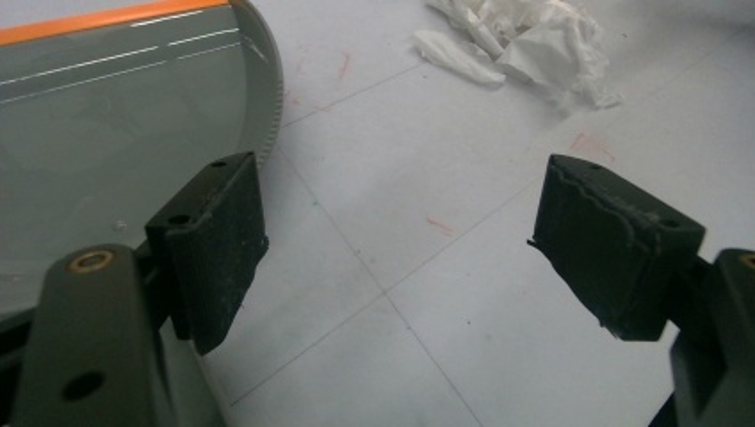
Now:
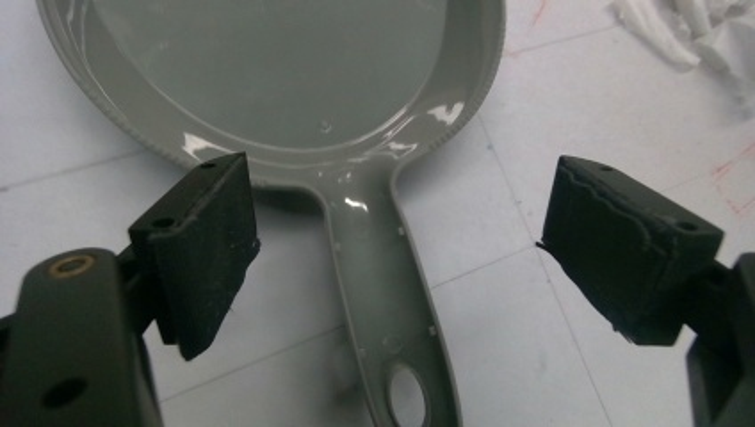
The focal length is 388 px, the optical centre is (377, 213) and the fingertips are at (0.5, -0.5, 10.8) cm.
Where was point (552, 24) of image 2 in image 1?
[360, 74]
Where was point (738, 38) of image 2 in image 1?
[527, 52]
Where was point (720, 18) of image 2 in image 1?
[507, 39]
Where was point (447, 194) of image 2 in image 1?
[275, 264]
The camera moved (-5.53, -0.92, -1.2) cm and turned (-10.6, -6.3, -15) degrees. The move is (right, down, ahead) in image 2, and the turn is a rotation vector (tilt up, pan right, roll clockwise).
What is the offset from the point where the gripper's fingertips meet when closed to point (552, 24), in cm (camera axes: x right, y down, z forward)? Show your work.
Match in image 1: (360, 74)
Lens distortion: small
Without the rotation = (360, 74) rotated by (10.6, 6.3, 15) degrees = (453, -8)
Disparity in x = 453 - 552 = -99 px
Pixels from centre = 453 - 377 = 76 px
Depth = (focal length × move right - pixels from centre × move ahead) / disparity = (388 × (-5.53) - 76 × (-1.2)) / (-99) = (-2145.64 - (-91.2)) / (-99) = -2054.44 / (-99) = 20.8 cm
Right of the camera ≈ 9.5 cm
Down from the camera ≈ -10.3 cm
Offset = (right, down, depth) - fingertips = (9.5, -10.3, 20.8) - (0.5, -0.5, 10.8) = (9.0, -9.8, 10.0) cm
Would the fingertips close on that exact spot? no
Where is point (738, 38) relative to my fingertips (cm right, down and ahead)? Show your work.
Match in image 1: (527, 52)
Lens distortion: small
Without the rotation = (527, 52) rotated by (10.6, 6.3, 15) degrees = (649, 7)
Disparity in x = 649 - 738 = -89 px
Pixels from centre = 649 - 377 = 272 px
Depth = (focal length × move right - pixels from centre × move ahead) / disparity = (388 × (-5.53) - 272 × (-1.2)) / (-89) = (-2145.64 - (-326.4)) / (-89) = -1819.24 / (-89) = 20.4 cm
Right of the camera ≈ 19.1 cm
Down from the camera ≈ -9.3 cm
Offset = (right, down, depth) - fingertips = (19.1, -9.3, 20.4) - (0.5, -0.5, 10.8) = (18.6, -8.8, 9.6) cm
Would the fingertips close on that exact spot? no
